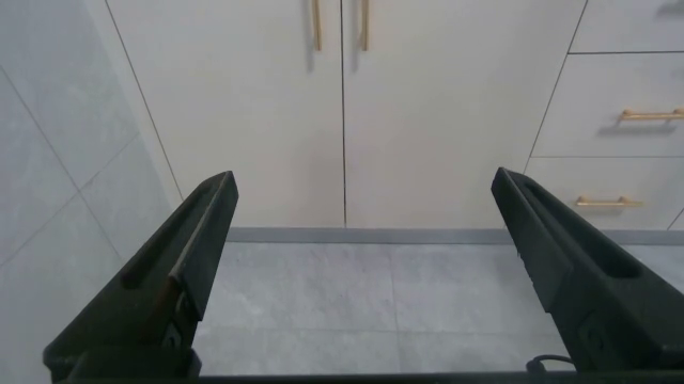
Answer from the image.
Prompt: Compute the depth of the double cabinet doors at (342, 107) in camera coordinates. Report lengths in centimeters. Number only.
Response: 70.2

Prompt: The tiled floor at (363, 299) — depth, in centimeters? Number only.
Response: 88.0

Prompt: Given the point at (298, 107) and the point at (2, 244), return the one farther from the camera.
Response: point at (298, 107)

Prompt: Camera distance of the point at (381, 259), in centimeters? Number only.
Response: 97.1

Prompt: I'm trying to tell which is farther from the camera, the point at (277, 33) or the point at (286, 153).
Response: point at (286, 153)

